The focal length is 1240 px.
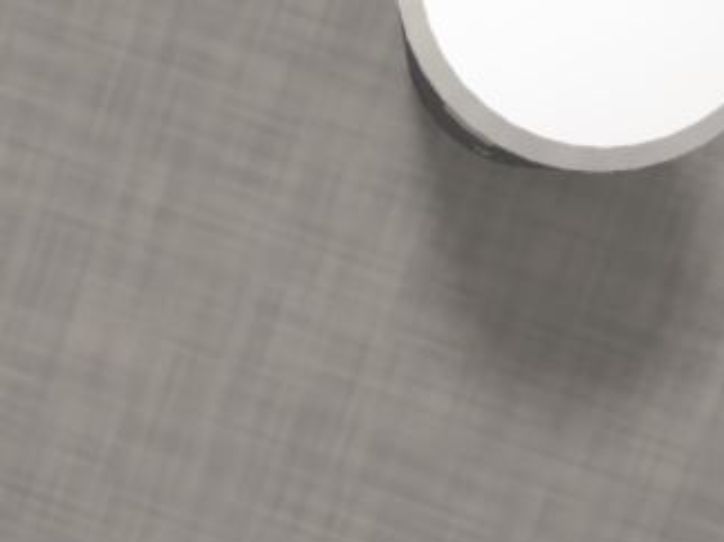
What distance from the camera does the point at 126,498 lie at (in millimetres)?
330

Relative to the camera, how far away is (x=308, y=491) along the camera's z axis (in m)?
0.328

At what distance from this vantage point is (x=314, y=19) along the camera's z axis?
1.039ft

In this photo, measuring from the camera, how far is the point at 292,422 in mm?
326

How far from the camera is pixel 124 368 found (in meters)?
0.327
